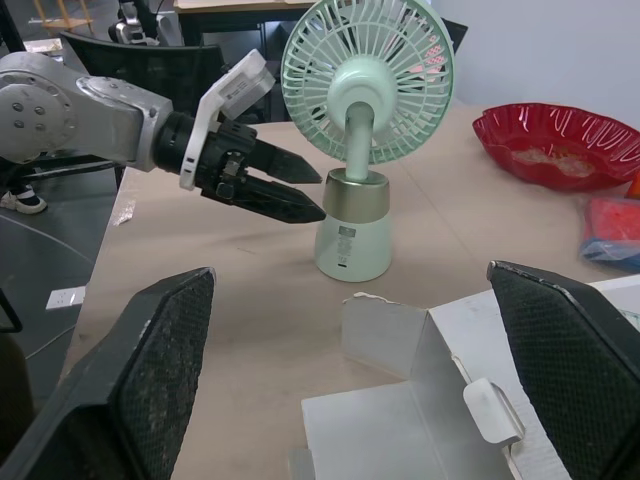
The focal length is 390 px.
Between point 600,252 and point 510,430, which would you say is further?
point 600,252

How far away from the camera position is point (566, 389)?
2.77 inches

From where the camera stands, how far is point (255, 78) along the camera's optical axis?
0.28m

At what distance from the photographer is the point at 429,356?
26.7 centimetres

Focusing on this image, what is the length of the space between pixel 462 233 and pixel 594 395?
1.301ft

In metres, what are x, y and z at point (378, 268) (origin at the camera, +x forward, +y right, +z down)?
(0.380, 0.054, 0.025)

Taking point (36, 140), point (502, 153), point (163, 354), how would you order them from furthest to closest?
point (502, 153) > point (36, 140) > point (163, 354)

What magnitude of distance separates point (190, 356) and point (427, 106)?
0.955 feet

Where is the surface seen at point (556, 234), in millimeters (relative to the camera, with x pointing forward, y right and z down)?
(443, 264, -9)

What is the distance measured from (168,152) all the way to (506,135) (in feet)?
1.69

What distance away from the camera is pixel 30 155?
0.28 metres

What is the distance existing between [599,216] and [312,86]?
1.142 feet

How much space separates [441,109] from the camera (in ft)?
1.06

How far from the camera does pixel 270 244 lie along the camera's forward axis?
0.43m

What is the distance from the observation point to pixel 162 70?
37.97 inches

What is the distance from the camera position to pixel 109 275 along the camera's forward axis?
39.3cm

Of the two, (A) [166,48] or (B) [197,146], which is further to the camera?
(A) [166,48]

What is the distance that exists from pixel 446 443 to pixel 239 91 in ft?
0.94

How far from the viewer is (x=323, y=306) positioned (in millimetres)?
360

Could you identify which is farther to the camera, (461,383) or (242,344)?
(242,344)

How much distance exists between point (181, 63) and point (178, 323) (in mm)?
1036

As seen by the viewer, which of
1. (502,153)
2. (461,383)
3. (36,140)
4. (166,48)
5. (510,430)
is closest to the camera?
(510,430)

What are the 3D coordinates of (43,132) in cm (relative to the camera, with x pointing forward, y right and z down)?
(26.9, -19.3, -7.6)
